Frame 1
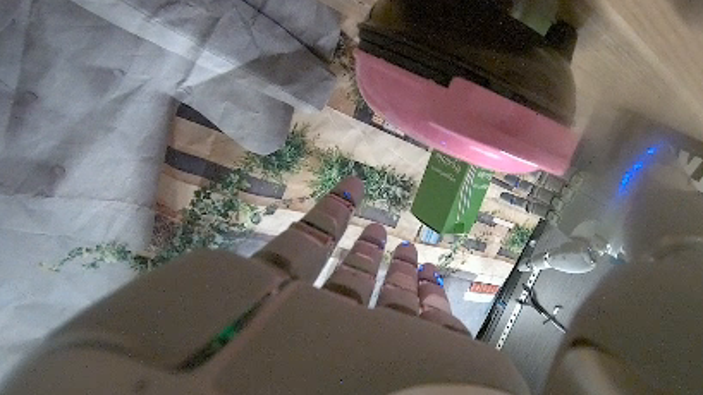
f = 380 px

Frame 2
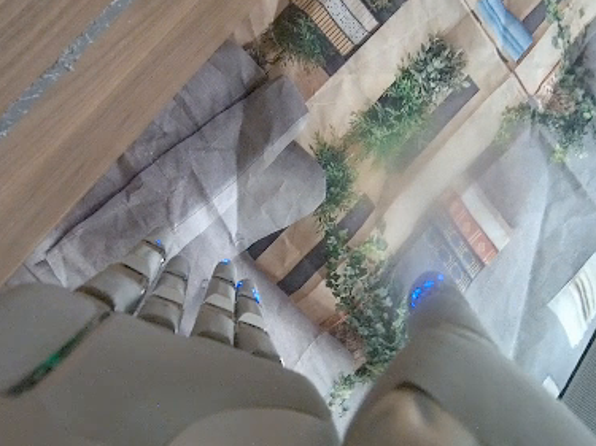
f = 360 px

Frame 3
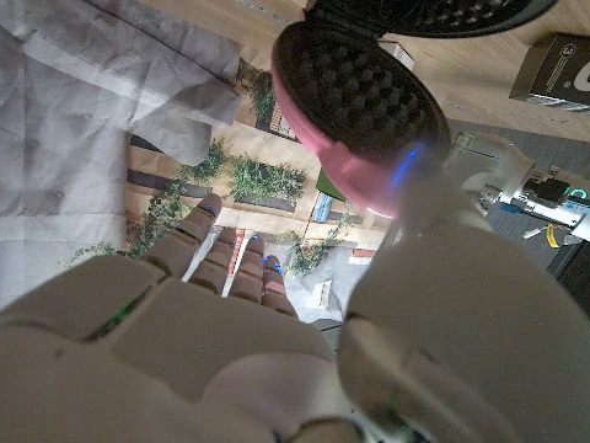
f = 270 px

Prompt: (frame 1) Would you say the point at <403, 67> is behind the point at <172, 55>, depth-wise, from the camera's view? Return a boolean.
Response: False

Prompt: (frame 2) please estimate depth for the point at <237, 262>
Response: 54.5 cm

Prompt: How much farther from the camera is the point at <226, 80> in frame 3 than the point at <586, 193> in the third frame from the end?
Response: 16.2 cm

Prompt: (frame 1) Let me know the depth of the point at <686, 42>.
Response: 11.9 cm

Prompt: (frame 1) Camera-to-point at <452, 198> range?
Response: 45.9 cm

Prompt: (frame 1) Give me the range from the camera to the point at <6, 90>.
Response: 61.2 cm

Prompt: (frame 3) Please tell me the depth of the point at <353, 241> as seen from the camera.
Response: 112.1 cm

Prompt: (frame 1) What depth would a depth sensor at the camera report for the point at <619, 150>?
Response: 29.6 cm

